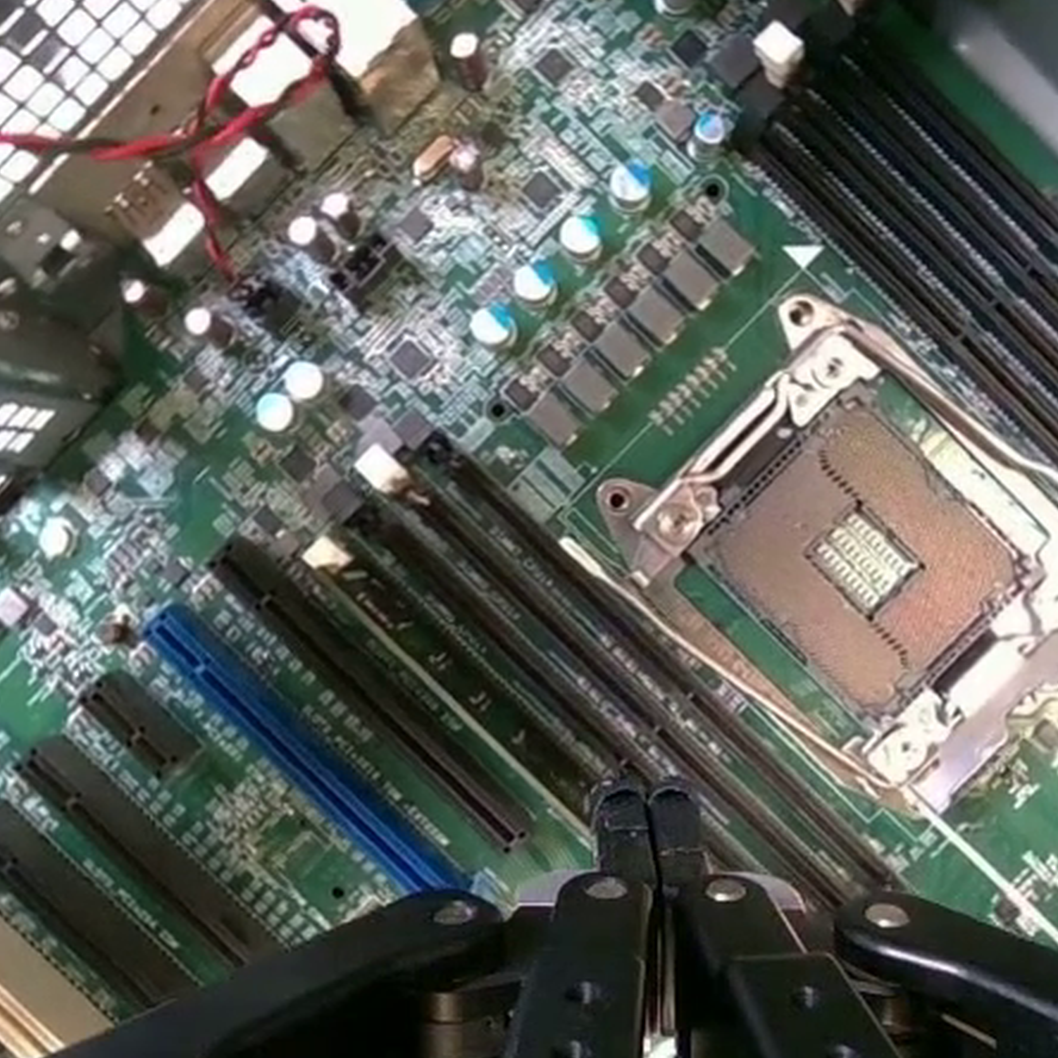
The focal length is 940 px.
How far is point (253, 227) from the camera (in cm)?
20.4
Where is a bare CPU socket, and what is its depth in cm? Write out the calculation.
Position in the image: (861, 544)
Opposite edges: (769, 467), (956, 654)
Size in the image = √((956 − 769)² + (654 − 467)²) = 264 px
Real size ≈ 5.8 cm
Depth = focal length × real size / size in the image = 940 × 5.8 / 264 = 20.7 cm
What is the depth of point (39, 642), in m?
0.21
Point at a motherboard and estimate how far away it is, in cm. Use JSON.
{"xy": [527, 422], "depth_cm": 20.5}
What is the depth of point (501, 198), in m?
0.20
